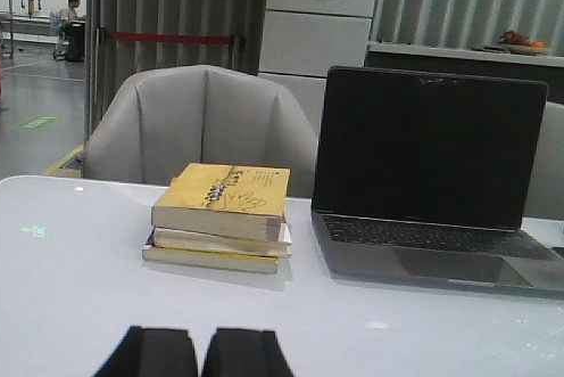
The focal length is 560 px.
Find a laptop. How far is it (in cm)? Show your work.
Position in the image: (426, 154)
Endpoints: (316, 170), (528, 186)
Apparent span = √((528 - 316)² + (186 - 170)²) = 213 px
True span ≈ 29.8 cm
Distance from the camera = focal length · true span / apparent span = 560 · 29.8 / 213 = 78.3 cm
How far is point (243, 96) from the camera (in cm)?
114.2
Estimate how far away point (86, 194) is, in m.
0.841
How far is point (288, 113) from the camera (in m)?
1.124
